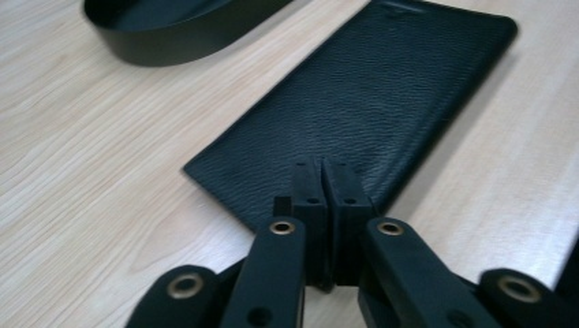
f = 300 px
The surface at x=81, y=67 is how far from the camera (cm)? Just the number. 24.6
What's the spatial distance between the surface at x=175, y=256 and the surface at x=103, y=94 (cm)? Just the number. 15.1
Looking at this photo, what's the depth of the surface at x=372, y=268 (cm)? Just the number. 7.0
Say the depth of the surface at x=103, y=94. Measure in cm. Just the number. 22.1
